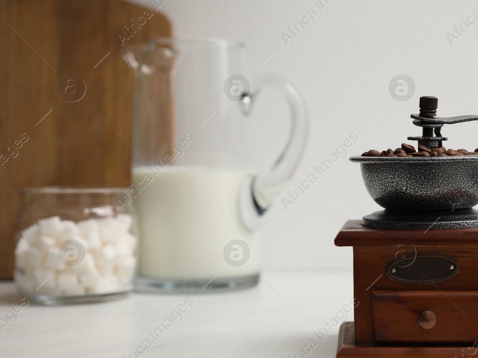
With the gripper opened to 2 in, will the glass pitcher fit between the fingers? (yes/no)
No
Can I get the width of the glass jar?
Around 4.5 in, I'd say.
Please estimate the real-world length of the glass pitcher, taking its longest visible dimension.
It measures roughly 9.4 in.
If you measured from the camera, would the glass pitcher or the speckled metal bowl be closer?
The speckled metal bowl is in front.
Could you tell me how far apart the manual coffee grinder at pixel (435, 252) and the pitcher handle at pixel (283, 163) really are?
That's roughly 10.2 in.
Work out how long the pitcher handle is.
Estimated 5.6 in.
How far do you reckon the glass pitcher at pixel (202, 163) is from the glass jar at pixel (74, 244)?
It comes to 5.5 in.
